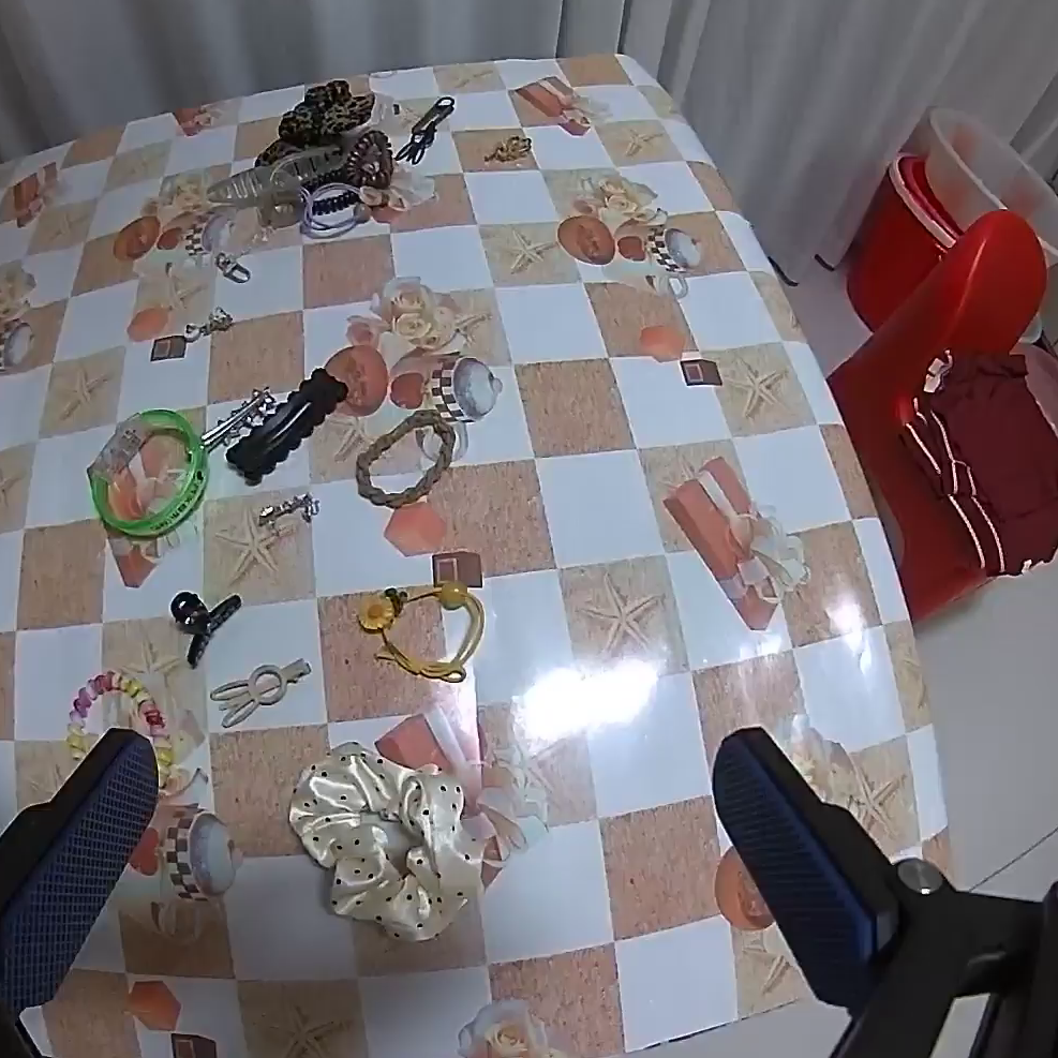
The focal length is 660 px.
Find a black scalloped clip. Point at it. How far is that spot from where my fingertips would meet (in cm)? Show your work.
Where the fingertips would meet: pixel (439, 730), depth ≈ 12.9 cm
Black scalloped clip: pixel (316, 399), depth ≈ 38.3 cm
Forward = object depth - fingertip depth = 38.3 - 12.9 = 25.4 cm
Right of the fingertips ≈ -7.1 cm
Down from the fingertips ≈ -12.5 cm
Total distance = √(forward² + right² + down²) = √(25.4² + (-7.1)² + (-12.5)²) = 29.2 cm
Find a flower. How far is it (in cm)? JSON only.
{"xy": [506, 1038], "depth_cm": 26.1}
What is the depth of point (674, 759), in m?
0.312
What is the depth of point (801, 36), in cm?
60.8
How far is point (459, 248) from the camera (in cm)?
43.4
